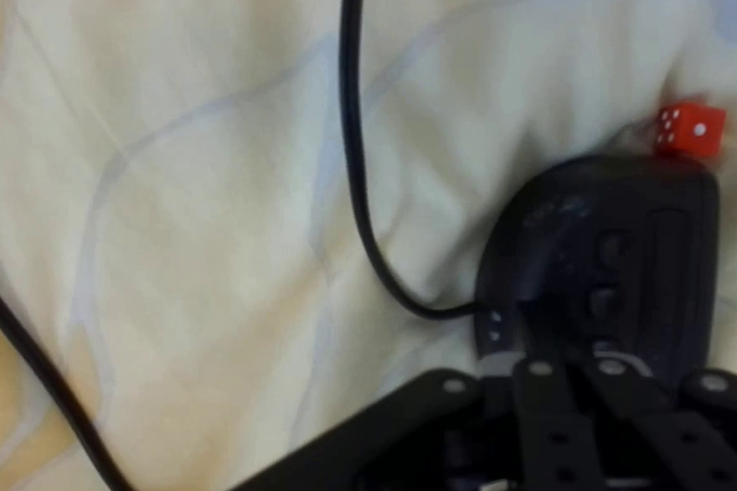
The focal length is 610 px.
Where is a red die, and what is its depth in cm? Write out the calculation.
Position in the image: (688, 120)
Edge pixels: (657, 126), (722, 132)
Apparent size = sqrt((722 - 657)**2 + (132 - 126)**2) = 65 px
Actual size ~ 2.0 cm
Distance from the camera = focal length * actual size / apparent size = 610 * 2.0 / 65 = 18.8 cm
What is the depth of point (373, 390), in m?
0.195
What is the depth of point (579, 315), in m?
0.171
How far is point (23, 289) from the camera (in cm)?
17.7
